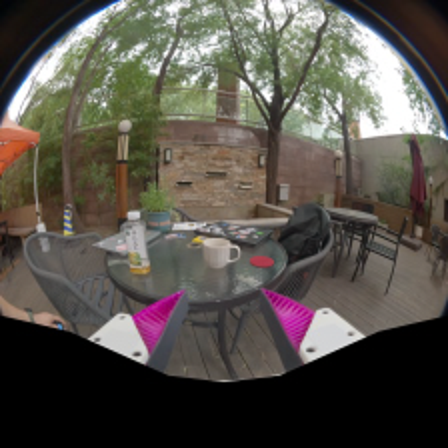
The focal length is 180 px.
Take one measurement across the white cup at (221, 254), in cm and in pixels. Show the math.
Physical size ≈ 9.2 cm
Edge pixels: (221, 239), (221, 267)
Apparent size = 267 − 239 = 28 px
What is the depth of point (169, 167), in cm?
338.4
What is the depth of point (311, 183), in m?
4.700
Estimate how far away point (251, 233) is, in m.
0.874
